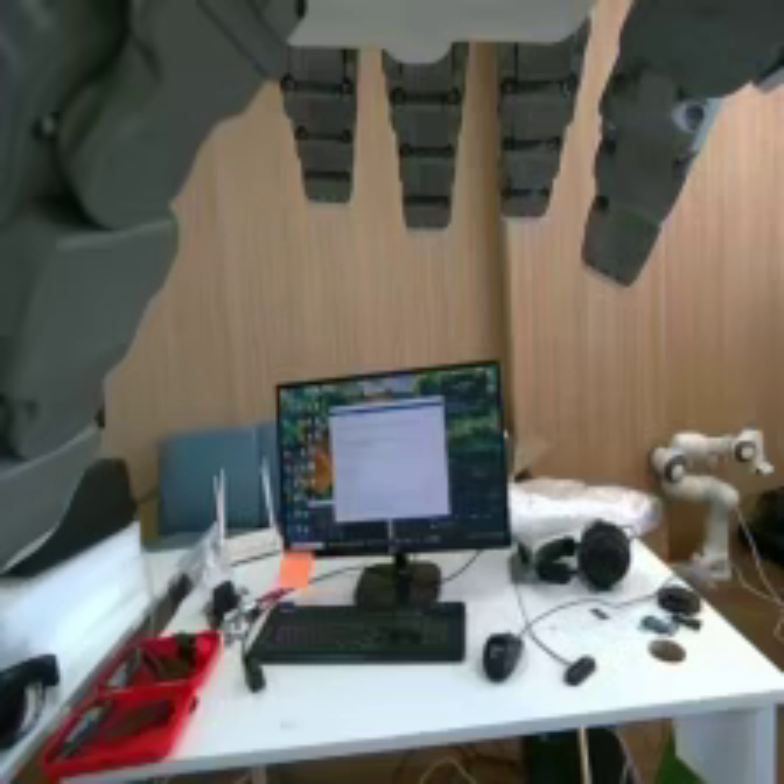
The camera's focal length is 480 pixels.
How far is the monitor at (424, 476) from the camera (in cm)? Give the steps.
Physical span ≈ 53.6 cm
Opposite edges: (282, 486), (506, 471)
Apparent span = √((506 - 282)² + (486 - 471)²) = 225 px
Depth = focal length · physical span / apparent span = 480 · 53.6 / 225 = 114.3 cm
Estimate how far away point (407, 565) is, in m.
1.228
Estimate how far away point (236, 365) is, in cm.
289.7
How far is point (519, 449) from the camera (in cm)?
240.2
